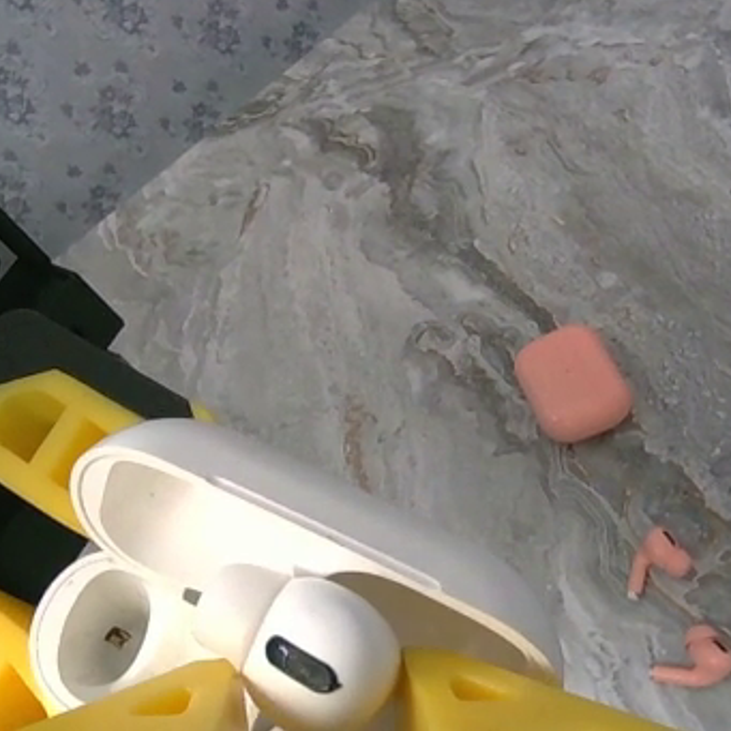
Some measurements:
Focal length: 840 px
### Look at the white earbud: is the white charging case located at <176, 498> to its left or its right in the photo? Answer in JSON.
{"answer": "left"}

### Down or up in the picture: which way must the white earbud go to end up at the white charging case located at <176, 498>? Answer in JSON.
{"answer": "up"}

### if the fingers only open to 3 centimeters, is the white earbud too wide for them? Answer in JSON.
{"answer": false}

